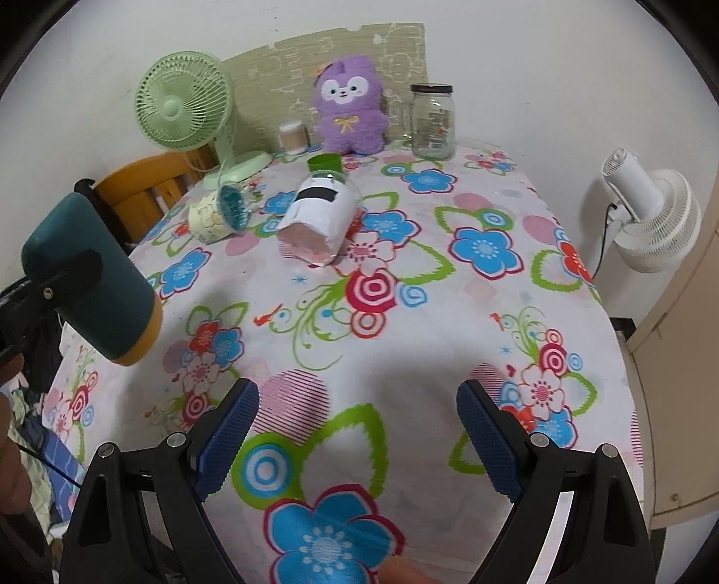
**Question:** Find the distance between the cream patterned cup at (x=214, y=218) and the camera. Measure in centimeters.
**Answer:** 30.1

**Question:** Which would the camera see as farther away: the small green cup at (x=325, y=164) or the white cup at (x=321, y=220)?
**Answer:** small green cup

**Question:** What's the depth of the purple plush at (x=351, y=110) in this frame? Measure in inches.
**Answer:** 16.4

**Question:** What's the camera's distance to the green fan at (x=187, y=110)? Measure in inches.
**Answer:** 12.8

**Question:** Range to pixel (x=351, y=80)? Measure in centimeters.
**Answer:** 39.4

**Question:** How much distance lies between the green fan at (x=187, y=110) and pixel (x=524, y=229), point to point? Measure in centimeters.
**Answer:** 56.3

